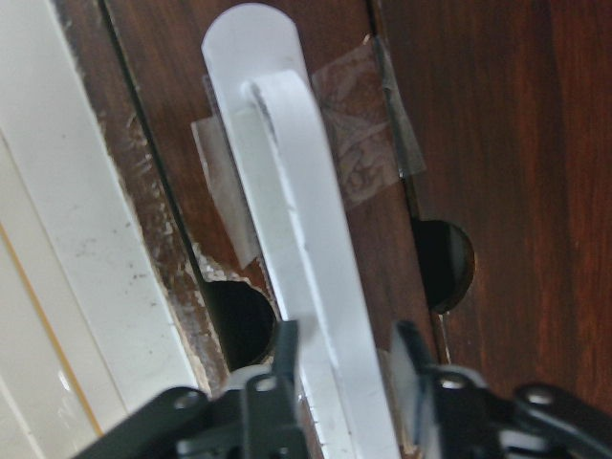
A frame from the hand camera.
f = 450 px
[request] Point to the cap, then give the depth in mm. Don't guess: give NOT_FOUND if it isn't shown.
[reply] NOT_FOUND
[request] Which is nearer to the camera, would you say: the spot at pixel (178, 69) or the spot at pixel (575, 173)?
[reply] spot at pixel (178, 69)
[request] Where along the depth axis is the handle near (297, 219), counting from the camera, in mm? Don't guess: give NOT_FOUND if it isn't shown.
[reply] 120
